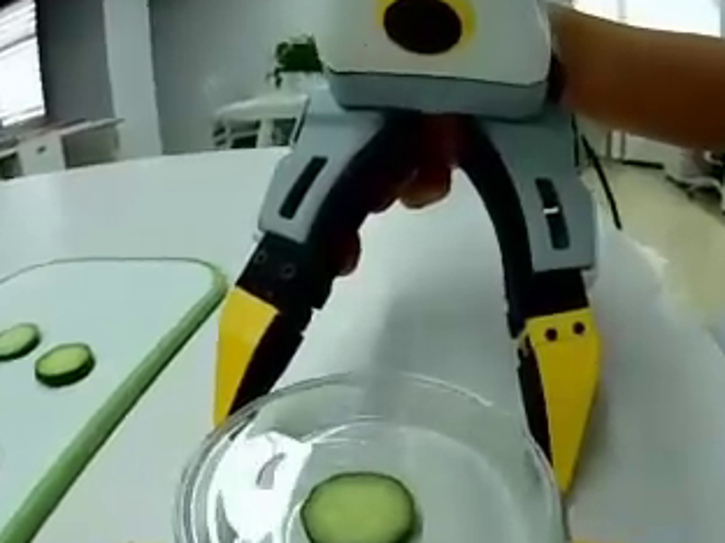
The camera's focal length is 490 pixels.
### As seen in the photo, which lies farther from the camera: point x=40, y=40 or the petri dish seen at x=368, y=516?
point x=40, y=40

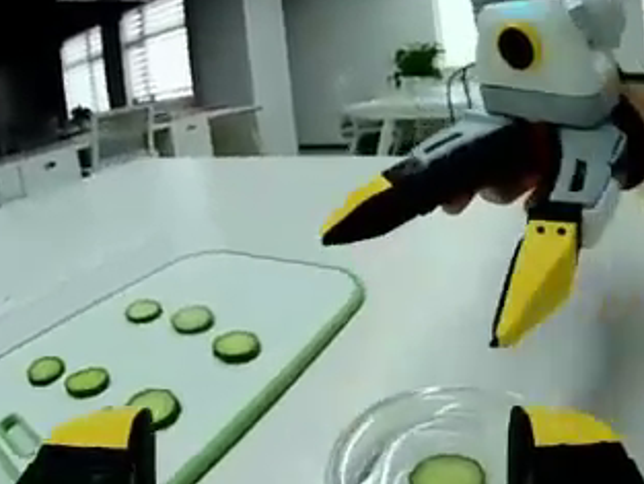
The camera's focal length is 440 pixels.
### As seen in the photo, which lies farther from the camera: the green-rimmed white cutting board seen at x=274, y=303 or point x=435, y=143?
the green-rimmed white cutting board seen at x=274, y=303

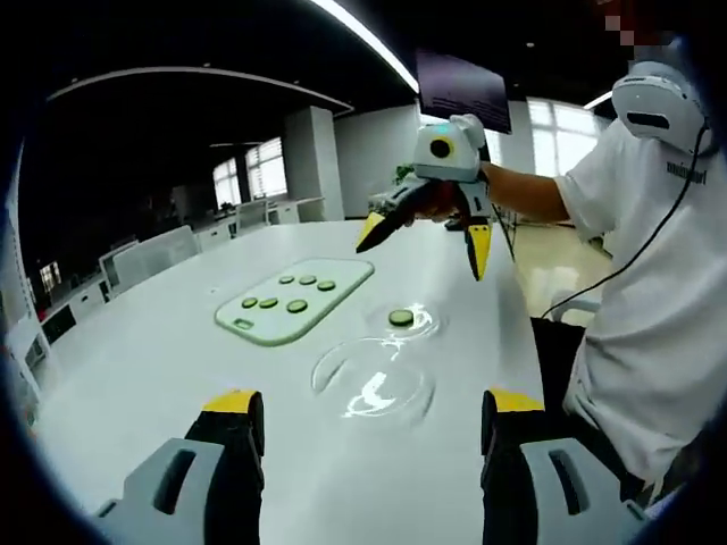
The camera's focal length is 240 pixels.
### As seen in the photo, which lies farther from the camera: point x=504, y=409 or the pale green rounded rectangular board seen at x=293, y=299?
the pale green rounded rectangular board seen at x=293, y=299

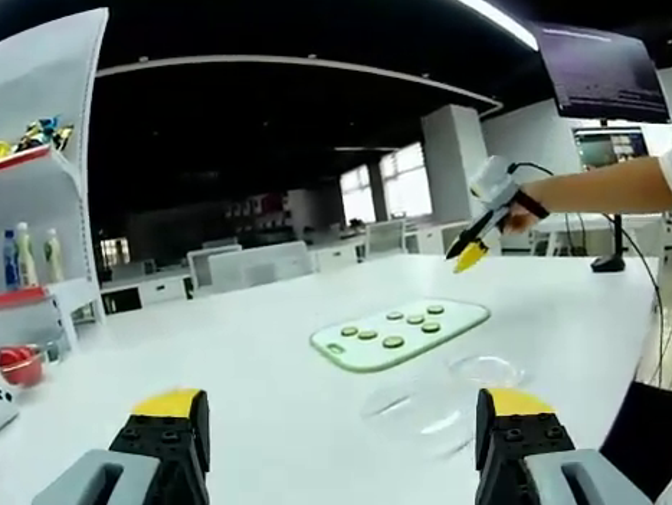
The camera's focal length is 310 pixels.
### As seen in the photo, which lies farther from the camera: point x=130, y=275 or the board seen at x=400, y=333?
point x=130, y=275

